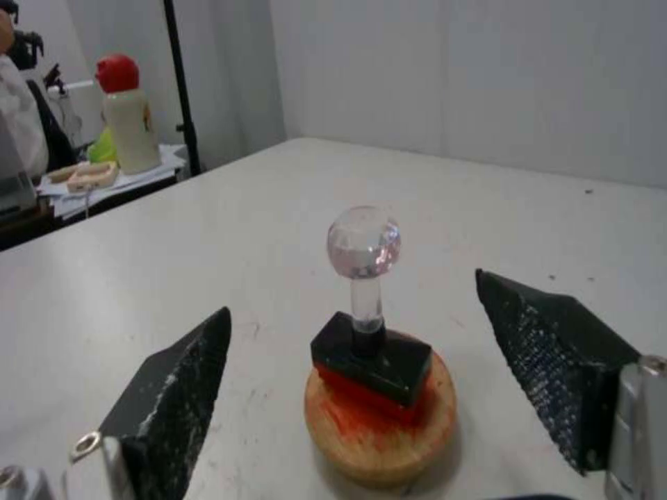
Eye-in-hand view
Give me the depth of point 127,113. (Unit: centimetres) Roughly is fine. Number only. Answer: 74
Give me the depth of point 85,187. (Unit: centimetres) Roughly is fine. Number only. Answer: 71
